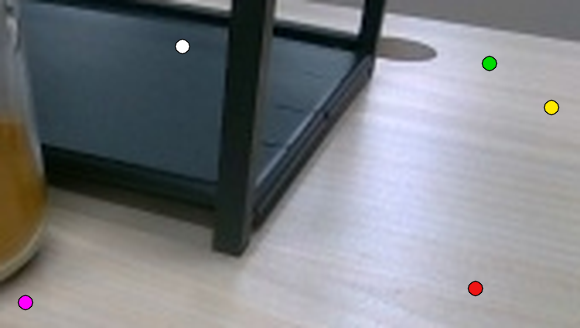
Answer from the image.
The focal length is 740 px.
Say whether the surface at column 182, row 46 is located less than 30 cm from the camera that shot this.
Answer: No
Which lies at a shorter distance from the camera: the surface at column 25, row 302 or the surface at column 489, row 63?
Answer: The surface at column 25, row 302
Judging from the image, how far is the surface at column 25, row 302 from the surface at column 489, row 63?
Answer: 39.2 cm
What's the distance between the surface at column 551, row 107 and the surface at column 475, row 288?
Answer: 22.1 cm
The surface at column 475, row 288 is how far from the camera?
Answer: 28.1 cm
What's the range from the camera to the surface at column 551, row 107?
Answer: 47.0 cm
